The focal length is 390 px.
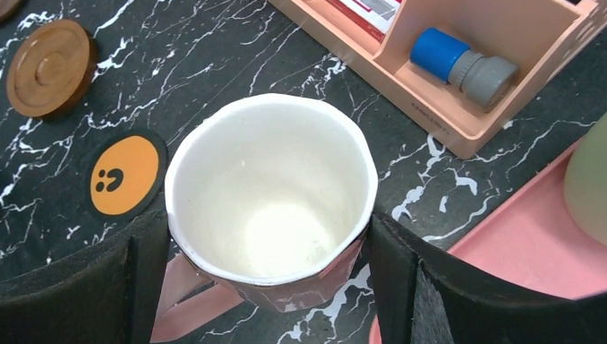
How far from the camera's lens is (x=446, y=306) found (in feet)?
0.249

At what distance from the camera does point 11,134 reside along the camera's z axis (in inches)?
15.51

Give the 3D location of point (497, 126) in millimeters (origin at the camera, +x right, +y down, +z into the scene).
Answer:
(120, -28, 244)

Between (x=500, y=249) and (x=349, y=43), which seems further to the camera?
(x=349, y=43)

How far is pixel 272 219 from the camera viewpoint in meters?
0.185

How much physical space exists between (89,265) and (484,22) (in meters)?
0.242

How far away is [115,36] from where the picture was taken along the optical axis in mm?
385

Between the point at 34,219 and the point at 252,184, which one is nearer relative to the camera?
the point at 252,184

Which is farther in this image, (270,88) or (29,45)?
(29,45)

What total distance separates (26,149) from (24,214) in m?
0.069

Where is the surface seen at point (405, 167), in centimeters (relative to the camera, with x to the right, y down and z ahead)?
(7.1, -0.3, 27.4)

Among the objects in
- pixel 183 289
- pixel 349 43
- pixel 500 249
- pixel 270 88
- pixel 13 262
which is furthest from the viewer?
pixel 13 262

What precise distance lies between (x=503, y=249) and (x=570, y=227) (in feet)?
0.130

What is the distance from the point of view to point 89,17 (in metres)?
0.403

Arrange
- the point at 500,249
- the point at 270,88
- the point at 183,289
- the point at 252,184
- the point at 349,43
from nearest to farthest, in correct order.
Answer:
the point at 183,289 → the point at 252,184 → the point at 500,249 → the point at 349,43 → the point at 270,88

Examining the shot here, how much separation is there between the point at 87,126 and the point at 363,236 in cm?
33.2

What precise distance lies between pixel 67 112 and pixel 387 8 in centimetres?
31.9

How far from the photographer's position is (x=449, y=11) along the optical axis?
250 mm

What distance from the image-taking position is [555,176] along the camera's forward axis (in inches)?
9.51

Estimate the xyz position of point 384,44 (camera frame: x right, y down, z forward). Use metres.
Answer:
(0.052, -0.081, 0.250)

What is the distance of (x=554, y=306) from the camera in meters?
0.045

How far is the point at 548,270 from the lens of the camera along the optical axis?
233mm

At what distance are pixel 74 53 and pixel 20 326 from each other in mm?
403
